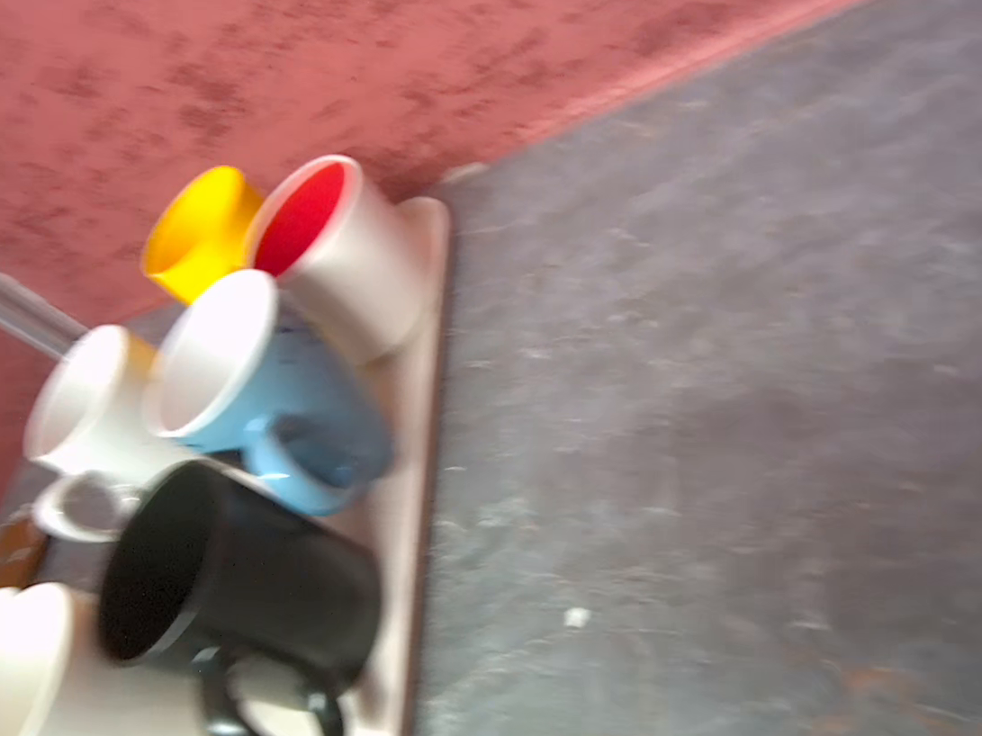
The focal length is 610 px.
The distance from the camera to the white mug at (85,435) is 13.7in.
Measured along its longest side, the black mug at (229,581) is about 4.6in.
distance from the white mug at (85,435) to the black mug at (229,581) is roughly 7.6in
